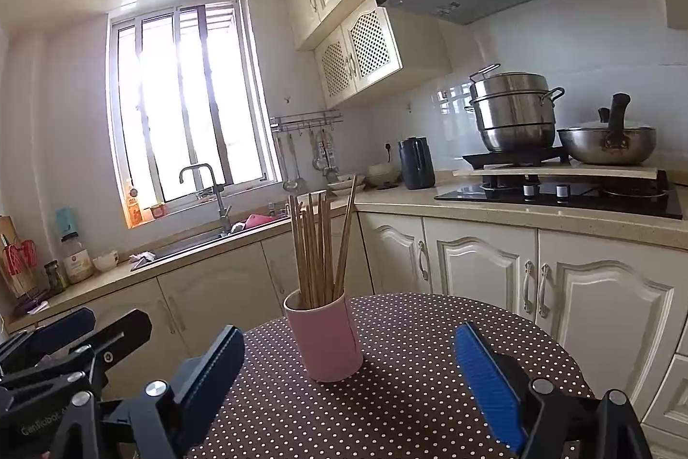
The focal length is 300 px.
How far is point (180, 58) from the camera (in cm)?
133.7
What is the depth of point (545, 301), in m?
0.61
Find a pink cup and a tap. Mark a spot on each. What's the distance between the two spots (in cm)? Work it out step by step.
Pink cup: pixel (324, 332), depth ≈ 34.4 cm
Tap: pixel (191, 167), depth ≈ 125.8 cm
Offset across the image ≈ 88.1 cm
Depth offset = 125.8 − 34.4 = 91.4 cm
Straight-line distance = √(offset across the image² + depth offset²) = √(88.1² + 91.4²) = 126.9 cm
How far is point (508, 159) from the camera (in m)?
0.76
